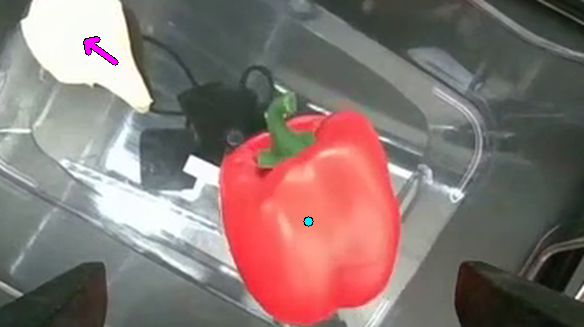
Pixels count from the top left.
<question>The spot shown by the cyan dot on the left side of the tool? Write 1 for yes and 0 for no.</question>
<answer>0</answer>
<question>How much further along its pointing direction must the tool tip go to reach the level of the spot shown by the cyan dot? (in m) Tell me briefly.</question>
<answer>Roughly 0.088 m.</answer>
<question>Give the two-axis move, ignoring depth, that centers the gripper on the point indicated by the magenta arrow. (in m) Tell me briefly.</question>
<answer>I'd say 0.078 m left and 0.040 m up.</answer>
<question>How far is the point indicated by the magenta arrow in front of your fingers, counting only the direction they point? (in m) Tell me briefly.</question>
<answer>Close to 0.142 m.</answer>
